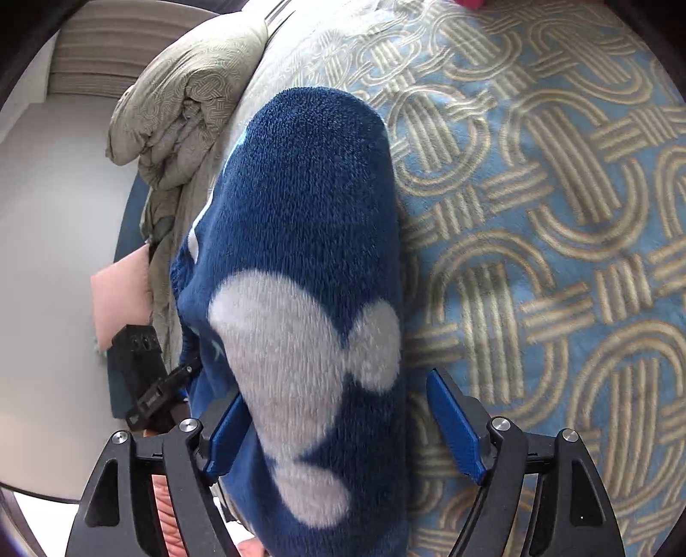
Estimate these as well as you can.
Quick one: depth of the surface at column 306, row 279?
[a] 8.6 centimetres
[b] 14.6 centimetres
a
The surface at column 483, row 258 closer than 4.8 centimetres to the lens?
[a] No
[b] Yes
a
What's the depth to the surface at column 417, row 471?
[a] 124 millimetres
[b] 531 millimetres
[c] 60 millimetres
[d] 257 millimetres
a
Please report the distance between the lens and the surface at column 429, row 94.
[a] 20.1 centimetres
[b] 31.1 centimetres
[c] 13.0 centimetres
c
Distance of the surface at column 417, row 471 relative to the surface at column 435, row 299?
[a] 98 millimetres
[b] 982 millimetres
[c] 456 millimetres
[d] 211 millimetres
a
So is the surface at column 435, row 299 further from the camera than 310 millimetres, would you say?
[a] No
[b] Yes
a
